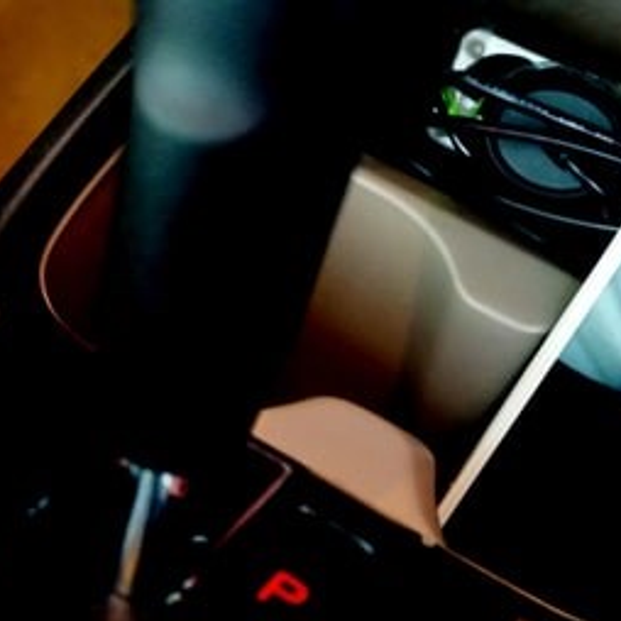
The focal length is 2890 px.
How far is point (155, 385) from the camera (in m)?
0.523
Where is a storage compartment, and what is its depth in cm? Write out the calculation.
Position in the image: (380, 304)
Edge pixels: (47, 250), (546, 328)
Size in the image = √((546 - 47)² + (328 - 250)²) = 505 px
Actual size ≈ 11.6 cm
Depth = focal length × actual size / size in the image = 2890 × 11.6 / 505 = 66.4 cm
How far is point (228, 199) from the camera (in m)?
0.494
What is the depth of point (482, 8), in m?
0.696
